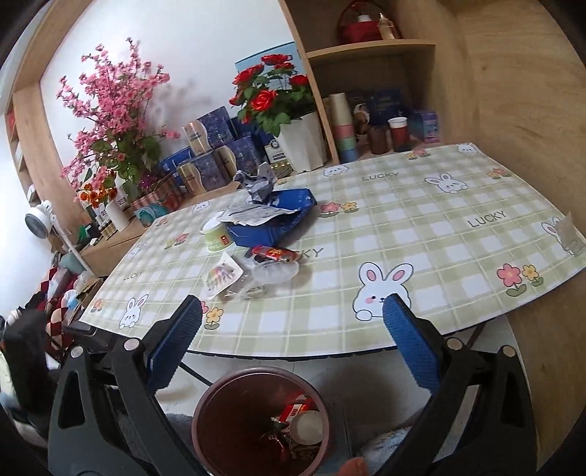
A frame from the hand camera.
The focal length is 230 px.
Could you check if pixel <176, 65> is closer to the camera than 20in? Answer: No
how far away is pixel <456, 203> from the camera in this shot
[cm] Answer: ~33.6cm
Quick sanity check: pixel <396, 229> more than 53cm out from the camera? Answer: No
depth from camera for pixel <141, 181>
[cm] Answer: ~104.1cm
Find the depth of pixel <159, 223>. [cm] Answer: ~77.5cm
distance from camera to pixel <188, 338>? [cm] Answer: ~8.9cm
